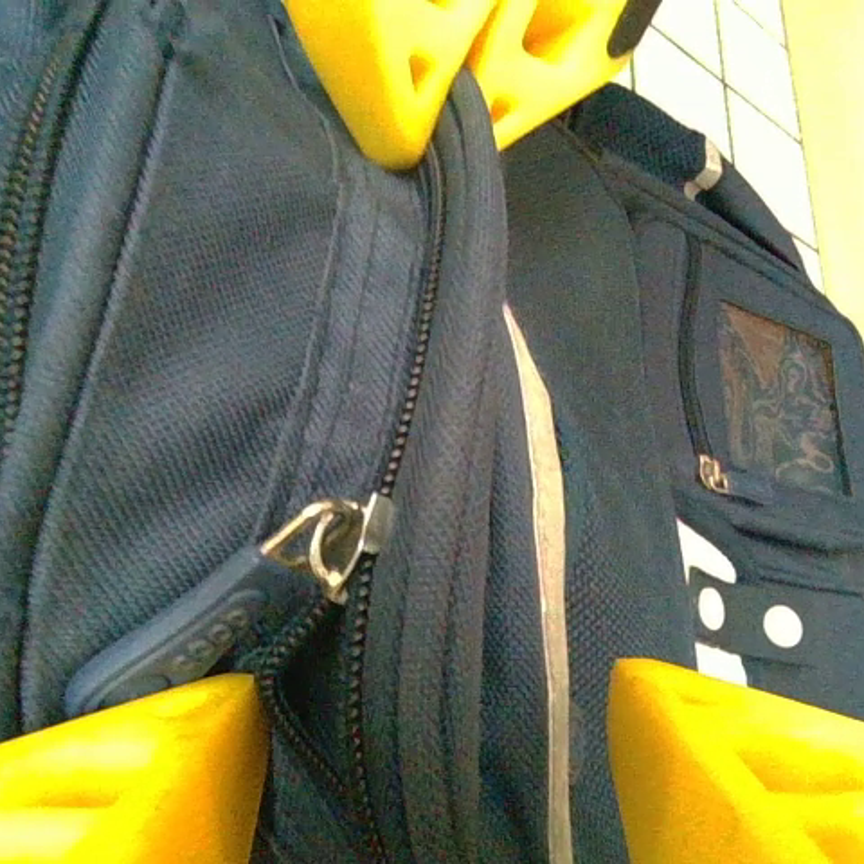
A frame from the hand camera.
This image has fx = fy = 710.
Do I correct left or right to get aligned with the metal zipper slider seen at [330, 542]?
Left

In the wrist cam view, is the metal zipper slider seen at [330, 542] up or down from where the gripper points, and by how much (m)?
Up by 0.021 metres

how much distance between gripper fingers and the thick raised seam ridge seen at [436, 758]
Report lengths in m.
~0.009 metres

How far ahead, along the approach direction, is the metal zipper slider seen at [330, 542] from the gripper fingers (m)?
~0.007 metres

